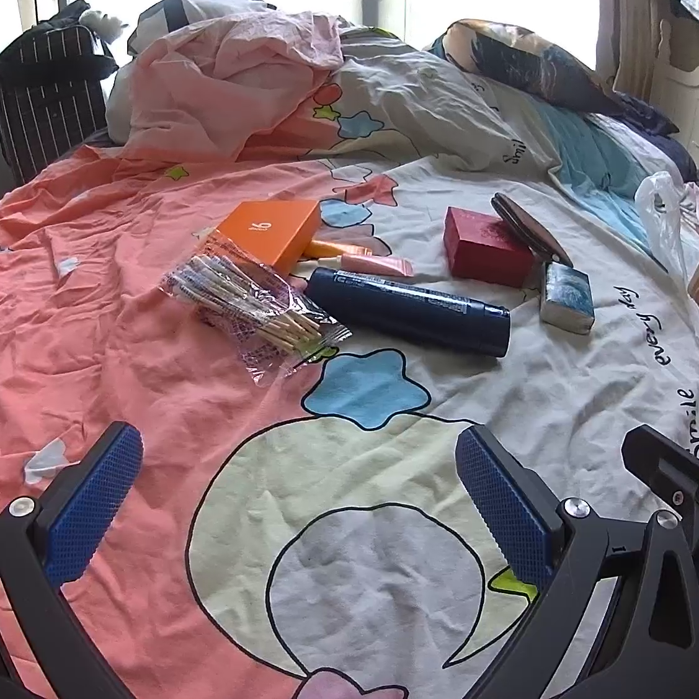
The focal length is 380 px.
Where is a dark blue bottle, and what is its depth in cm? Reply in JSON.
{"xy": [404, 311], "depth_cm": 22.9}
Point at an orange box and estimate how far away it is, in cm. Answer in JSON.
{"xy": [273, 232], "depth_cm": 28.6}
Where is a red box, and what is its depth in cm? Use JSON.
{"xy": [484, 249], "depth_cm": 27.3}
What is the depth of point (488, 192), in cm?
44.1
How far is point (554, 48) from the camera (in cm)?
46.5
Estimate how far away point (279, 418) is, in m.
0.203
